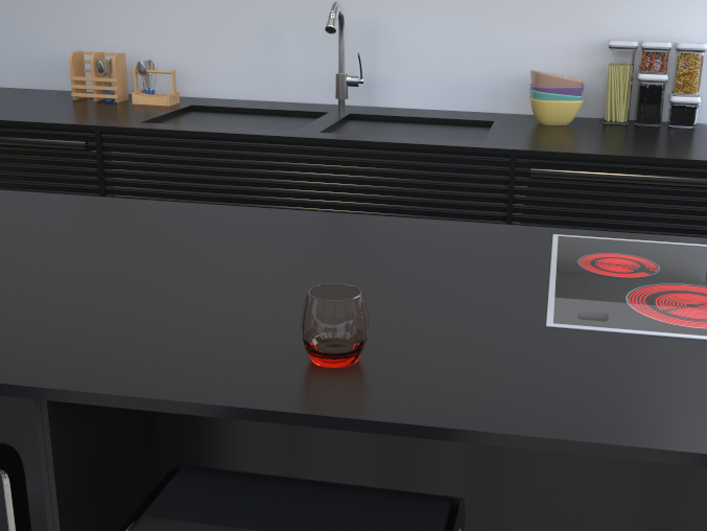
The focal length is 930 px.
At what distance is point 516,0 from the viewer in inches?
142

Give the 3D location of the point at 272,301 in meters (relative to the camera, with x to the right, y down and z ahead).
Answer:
(-0.14, 0.06, 1.59)

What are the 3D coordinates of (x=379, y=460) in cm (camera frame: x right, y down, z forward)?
(4, 33, 156)

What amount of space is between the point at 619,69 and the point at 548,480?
2342mm

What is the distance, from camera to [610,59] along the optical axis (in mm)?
3448

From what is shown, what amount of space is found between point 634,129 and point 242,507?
8.72 feet

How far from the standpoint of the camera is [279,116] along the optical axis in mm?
3672

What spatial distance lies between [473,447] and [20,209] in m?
1.23

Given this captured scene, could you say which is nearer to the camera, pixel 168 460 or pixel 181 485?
pixel 181 485

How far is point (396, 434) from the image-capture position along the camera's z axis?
117 centimetres

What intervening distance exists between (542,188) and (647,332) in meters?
1.60

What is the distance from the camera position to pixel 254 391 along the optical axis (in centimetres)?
125

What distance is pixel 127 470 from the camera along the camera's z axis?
153cm

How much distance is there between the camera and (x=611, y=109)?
3499 millimetres

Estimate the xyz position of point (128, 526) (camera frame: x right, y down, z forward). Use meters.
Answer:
(-0.27, 0.32, 1.15)

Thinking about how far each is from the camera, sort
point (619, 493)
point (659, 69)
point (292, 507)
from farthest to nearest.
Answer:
point (659, 69) → point (619, 493) → point (292, 507)

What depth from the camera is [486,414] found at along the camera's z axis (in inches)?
46.6

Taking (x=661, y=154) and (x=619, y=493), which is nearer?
(x=619, y=493)

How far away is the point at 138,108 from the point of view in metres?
3.69

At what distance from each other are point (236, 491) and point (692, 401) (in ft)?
2.03

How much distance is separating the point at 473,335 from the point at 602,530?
40 cm

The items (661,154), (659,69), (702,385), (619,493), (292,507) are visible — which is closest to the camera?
(292,507)

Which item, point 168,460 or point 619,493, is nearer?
point 619,493
